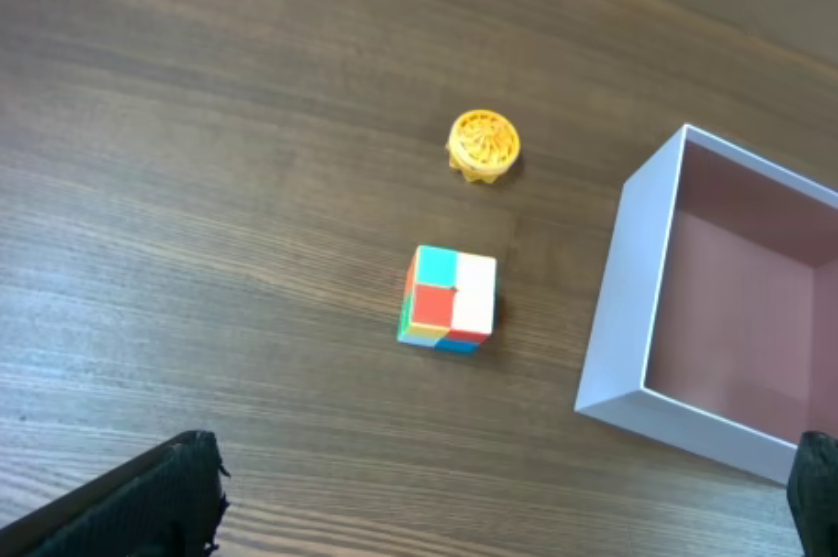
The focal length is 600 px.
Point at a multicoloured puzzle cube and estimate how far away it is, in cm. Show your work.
Location: (448, 295)
Opposite edges: (442, 349), (457, 251)
Apparent size = √((457 − 442)² + (349 − 251)²) = 99 px
True size ≈ 6.3 cm
Distance from the camera = focal length × true size / apparent size = 600 × 6.3 / 99 = 38.2 cm
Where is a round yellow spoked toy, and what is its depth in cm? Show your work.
Location: (485, 140)
Opposite edges: (456, 170), (507, 119)
Apparent size = √((507 − 456)² + (170 − 119)²) = 72 px
True size ≈ 5.5 cm
Distance from the camera = focal length × true size / apparent size = 600 × 5.5 / 72 = 45.8 cm
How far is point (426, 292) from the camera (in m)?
0.350
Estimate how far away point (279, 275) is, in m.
0.378
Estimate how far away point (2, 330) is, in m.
0.323
